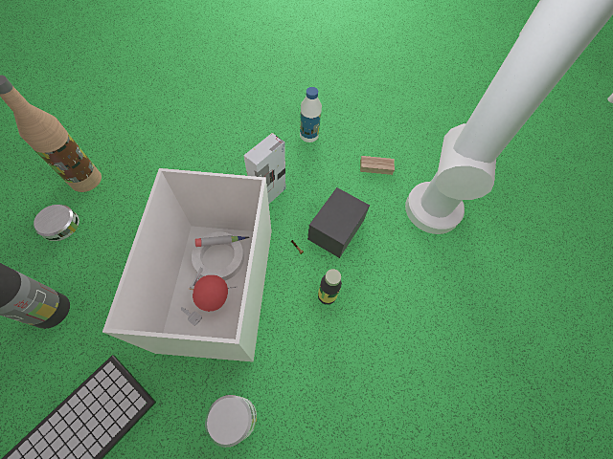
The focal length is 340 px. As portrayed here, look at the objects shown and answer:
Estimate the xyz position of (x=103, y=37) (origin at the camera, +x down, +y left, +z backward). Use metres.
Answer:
(-0.642, 0.677, -1.145)

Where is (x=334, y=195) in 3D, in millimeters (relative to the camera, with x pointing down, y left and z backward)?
(-79, -66, -799)

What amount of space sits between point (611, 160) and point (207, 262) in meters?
1.158

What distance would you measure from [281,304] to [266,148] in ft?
1.110

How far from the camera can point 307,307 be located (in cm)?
75.1

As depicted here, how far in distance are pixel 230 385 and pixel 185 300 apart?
0.203 metres

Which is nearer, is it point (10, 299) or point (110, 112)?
point (10, 299)

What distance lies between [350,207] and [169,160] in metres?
0.508

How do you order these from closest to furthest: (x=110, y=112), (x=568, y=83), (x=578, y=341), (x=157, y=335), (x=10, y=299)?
(x=157, y=335), (x=10, y=299), (x=578, y=341), (x=110, y=112), (x=568, y=83)

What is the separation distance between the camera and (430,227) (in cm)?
82.3

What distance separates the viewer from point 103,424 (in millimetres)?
620

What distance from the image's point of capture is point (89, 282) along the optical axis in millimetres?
757

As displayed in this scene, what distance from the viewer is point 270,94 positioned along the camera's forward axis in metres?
1.054

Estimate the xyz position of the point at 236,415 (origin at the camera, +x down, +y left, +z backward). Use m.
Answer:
(0.301, 0.114, -0.553)

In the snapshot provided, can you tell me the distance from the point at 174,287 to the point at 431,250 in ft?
1.977

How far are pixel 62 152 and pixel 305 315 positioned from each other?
2.093ft

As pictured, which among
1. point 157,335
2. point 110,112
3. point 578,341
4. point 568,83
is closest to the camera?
point 157,335

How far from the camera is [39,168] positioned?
2.922ft

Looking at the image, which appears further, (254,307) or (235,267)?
(235,267)

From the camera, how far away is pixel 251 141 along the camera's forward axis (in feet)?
3.162

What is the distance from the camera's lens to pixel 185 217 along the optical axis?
0.783m

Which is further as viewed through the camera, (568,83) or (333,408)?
(568,83)

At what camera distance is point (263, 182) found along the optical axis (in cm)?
63.4
